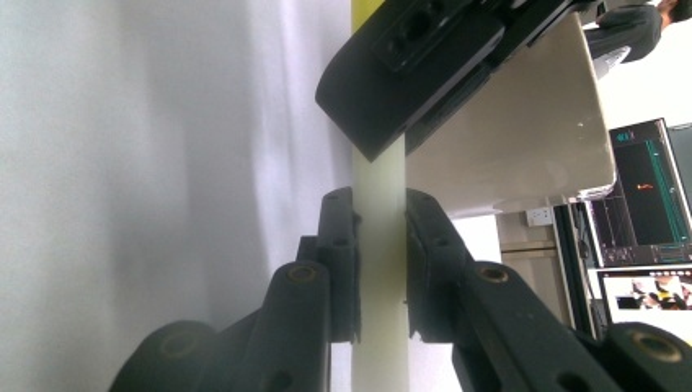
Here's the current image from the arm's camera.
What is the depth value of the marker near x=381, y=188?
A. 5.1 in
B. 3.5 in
B. 3.5 in
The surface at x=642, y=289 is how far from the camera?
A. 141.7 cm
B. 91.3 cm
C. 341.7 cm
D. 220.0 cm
A. 141.7 cm
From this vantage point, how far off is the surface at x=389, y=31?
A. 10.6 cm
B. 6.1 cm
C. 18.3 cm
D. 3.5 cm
B. 6.1 cm
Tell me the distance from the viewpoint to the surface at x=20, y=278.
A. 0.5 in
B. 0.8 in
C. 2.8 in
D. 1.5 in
C. 2.8 in
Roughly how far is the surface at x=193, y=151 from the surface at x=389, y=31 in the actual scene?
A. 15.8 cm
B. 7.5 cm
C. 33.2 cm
B. 7.5 cm
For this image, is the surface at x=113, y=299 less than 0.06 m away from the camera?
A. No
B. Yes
A. No
